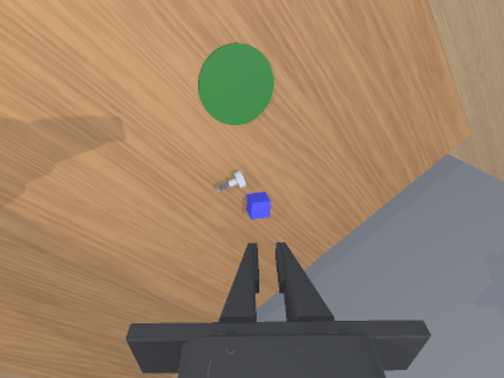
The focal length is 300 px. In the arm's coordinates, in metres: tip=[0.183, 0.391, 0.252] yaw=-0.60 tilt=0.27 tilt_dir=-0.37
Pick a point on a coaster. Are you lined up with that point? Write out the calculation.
Coaster: at (236, 84)
Where the gripper would land: (189, 93)
Offset right in the picture ≈ 0.058 m
Offset up in the picture ≈ 0.008 m
Picture right, in the arm's axes = (cos(yaw), sin(yaw)) = (cos(-0.60), sin(-0.60)) = (0.825, -0.565)
Picture up, in the arm's axes = (-sin(yaw), cos(yaw)) = (0.565, 0.825)
Move = offset right * picture right + offset up * picture up = 0.058 * (0.825, -0.565) + 0.008 * (0.565, 0.825) = (0.052, -0.026) m
Target = tip + move = (0.183, 0.391) + (0.052, -0.026) = (0.235, 0.365) m
Length of the move = sqrt(0.052^2 + (-0.026)^2) = 0.058 m
Lined up (within 0.02 m)? 0.058 >= 0.02, so no
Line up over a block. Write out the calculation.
Block: at (258, 205)
Where the gripper would land: (189, 93)
Offset right in the picture ≈ 0.082 m
Offset up in the picture ≈ -0.163 m
Picture right, in the arm's axes = (cos(yaw), sin(yaw)) = (cos(-0.60), sin(-0.60)) = (0.825, -0.565)
Picture up, in the arm's axes = (-sin(yaw), cos(yaw)) = (0.565, 0.825)
Move = offset right * picture right + offset up * picture up = 0.082 * (0.825, -0.565) + (-0.163) * (0.565, 0.825) = (-0.024, -0.181) m
Target = tip + move = (0.183, 0.391) + (-0.024, -0.181) = (0.159, 0.210) m
Length of the move = sqrt((-0.024)^2 + (-0.181)^2) = 0.183 m
Already lined up (within 0.02 m)? 0.183 >= 0.02, so no
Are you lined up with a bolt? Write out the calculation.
Bolt: at (233, 181)
Where the gripper would land: (189, 93)
Offset right in the picture ≈ 0.047 m
Offset up in the picture ≈ -0.124 m
Picture right, in the arm's axes = (cos(yaw), sin(yaw)) = (cos(-0.60), sin(-0.60)) = (0.825, -0.565)
Picture up, in the arm's axes = (-sin(yaw), cos(yaw)) = (0.565, 0.825)
Move = offset right * picture right + offset up * picture up = 0.047 * (0.825, -0.565) + (-0.124) * (0.565, 0.825) = (-0.031, -0.129) m
Target = tip + move = (0.183, 0.391) + (-0.031, -0.129) = (0.152, 0.262) m
Length of the move = sqrt((-0.031)^2 + (-0.129)^2) = 0.133 m
Lined up (within 0.02 m)? 0.133 >= 0.02, so no
